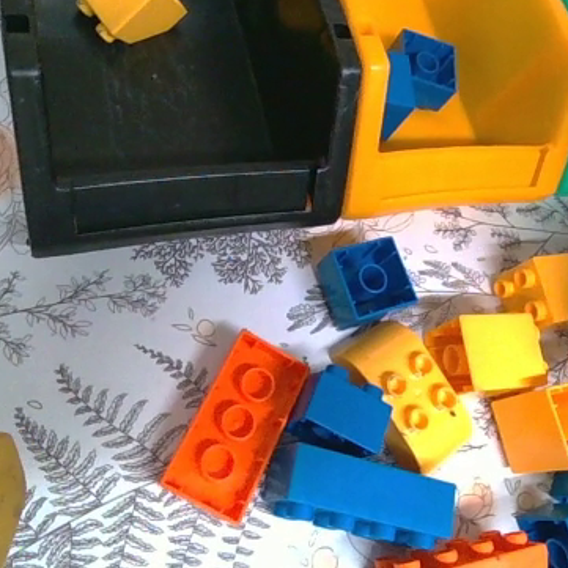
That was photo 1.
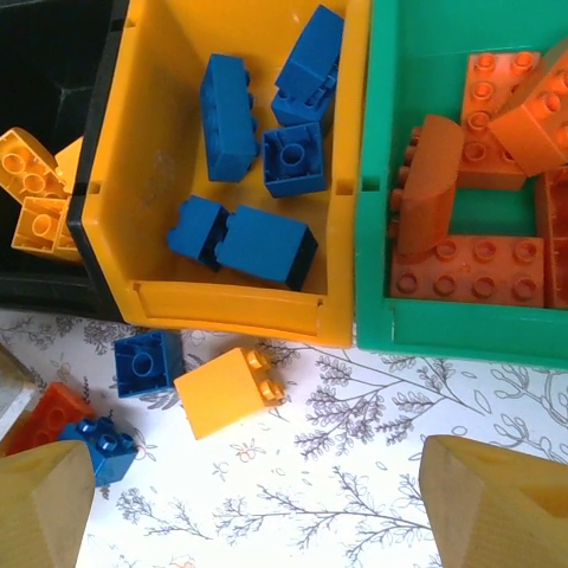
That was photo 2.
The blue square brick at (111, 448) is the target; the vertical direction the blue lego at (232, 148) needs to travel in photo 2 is down.
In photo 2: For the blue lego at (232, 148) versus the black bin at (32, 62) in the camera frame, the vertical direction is down.
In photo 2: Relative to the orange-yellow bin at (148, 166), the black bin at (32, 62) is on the left in the image.
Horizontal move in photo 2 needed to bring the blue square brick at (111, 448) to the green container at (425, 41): right.
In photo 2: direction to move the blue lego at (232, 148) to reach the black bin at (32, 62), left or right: left
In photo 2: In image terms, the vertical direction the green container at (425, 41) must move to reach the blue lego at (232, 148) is down.
